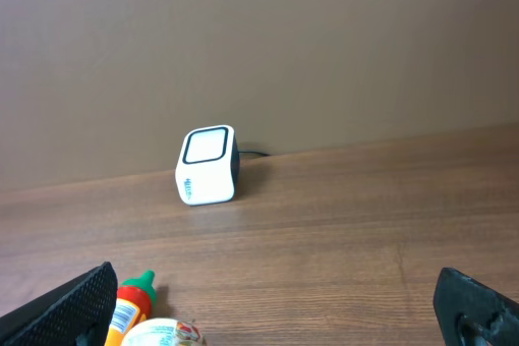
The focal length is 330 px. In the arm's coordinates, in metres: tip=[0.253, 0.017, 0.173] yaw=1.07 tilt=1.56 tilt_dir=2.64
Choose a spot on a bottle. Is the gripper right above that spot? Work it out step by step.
Bottle: pixel (137, 294)
Spot straight below the gripper: below the picture
Error right in the picture ≈ -0.161 m
Error up in the picture ≈ 0.157 m
Picture right, in the arm's axes = (cos(yaw), sin(yaw)) = (cos(1.07), sin(1.07)) = (0.480, 0.877)
Picture up, in the arm's axes = (-sin(yaw), cos(yaw)) = (-0.877, 0.480)
Move = error right × picture right + error up × picture up = -0.161 × (0.480, 0.877) + 0.157 × (-0.877, 0.480) = (-0.215, -0.066) m
Goal = tip + move = (0.253, 0.017) + (-0.215, -0.066) = (0.038, -0.049) m
Distance to move = √((-0.215)² + (-0.066)²) = 0.225 m
Lined up (within 0.02 m)? 0.225 ≥ 0.02, so no
